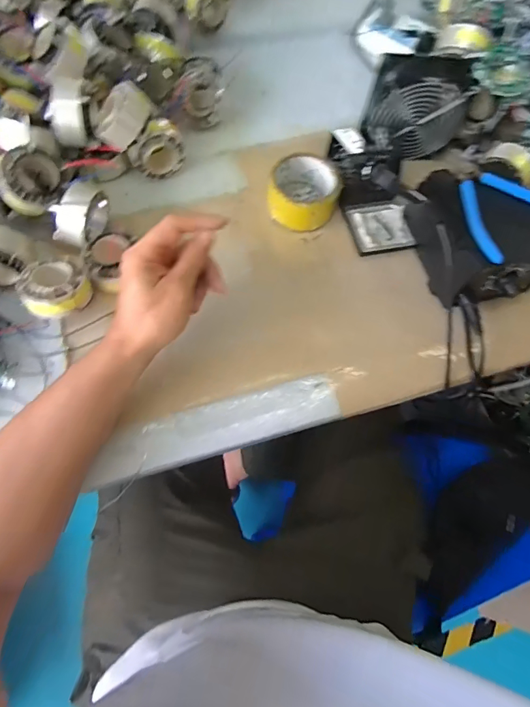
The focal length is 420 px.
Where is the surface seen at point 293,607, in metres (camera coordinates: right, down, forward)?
(0.033, 0.295, 0.484)

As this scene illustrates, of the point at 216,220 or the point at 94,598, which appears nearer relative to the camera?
the point at 216,220

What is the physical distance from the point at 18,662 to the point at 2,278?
0.495 metres

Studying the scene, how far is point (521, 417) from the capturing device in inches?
33.16

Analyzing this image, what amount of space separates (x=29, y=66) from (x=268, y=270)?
37.6cm

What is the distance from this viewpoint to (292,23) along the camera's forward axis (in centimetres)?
80.6

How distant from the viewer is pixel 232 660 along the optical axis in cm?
38.3

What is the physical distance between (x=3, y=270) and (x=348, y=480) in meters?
0.511

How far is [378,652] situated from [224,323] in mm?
343

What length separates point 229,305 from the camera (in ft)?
1.553

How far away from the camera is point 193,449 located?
42.1 centimetres

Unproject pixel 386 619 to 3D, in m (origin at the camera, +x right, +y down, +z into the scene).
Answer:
(0.153, 0.334, 0.523)

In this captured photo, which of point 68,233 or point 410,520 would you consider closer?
point 68,233

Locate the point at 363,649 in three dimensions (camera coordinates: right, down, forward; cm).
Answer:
(8.6, 25.8, 36.3)

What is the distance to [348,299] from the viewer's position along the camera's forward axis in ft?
1.624

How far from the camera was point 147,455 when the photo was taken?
1.341 ft

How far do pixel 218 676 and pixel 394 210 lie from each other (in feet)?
1.757

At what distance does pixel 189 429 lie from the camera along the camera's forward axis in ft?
1.407

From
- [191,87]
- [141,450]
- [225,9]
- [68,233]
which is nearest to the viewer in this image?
[141,450]

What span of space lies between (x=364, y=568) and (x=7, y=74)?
78.8 centimetres

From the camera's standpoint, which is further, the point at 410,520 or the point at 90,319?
the point at 410,520

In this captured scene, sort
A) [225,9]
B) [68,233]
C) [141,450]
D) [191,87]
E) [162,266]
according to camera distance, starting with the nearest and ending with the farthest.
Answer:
[162,266]
[141,450]
[68,233]
[191,87]
[225,9]

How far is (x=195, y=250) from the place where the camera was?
0.374 m
